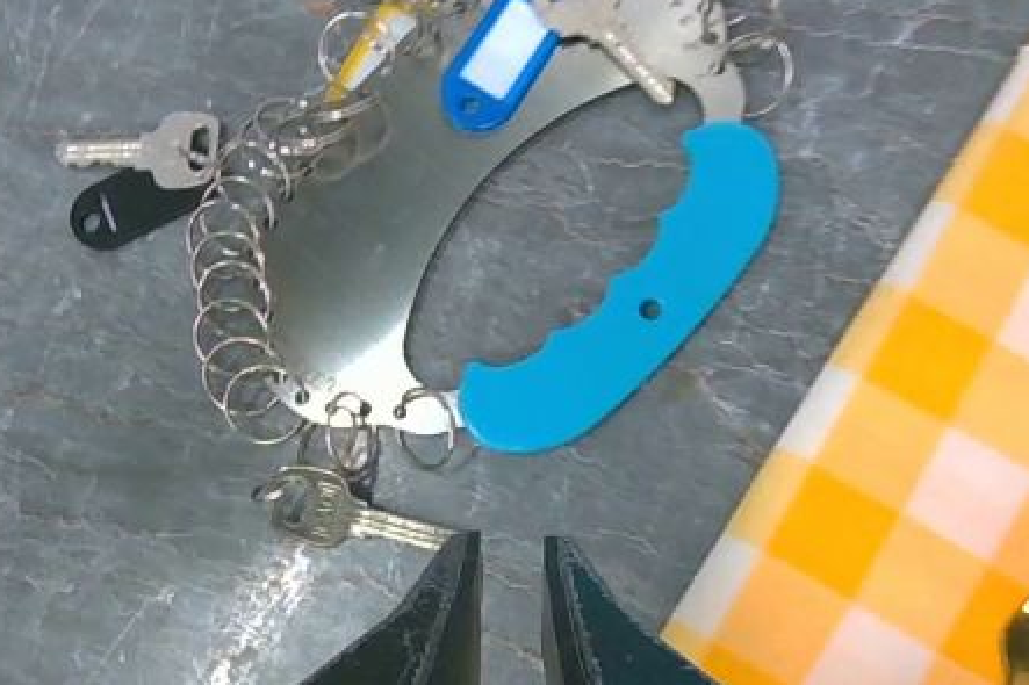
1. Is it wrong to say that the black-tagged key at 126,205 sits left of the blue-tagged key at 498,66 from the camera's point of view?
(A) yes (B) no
(B)
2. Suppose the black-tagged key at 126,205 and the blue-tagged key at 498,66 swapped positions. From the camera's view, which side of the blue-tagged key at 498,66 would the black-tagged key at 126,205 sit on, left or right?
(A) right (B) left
(A)
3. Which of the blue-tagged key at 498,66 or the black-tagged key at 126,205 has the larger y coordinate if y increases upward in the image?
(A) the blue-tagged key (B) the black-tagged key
(A)
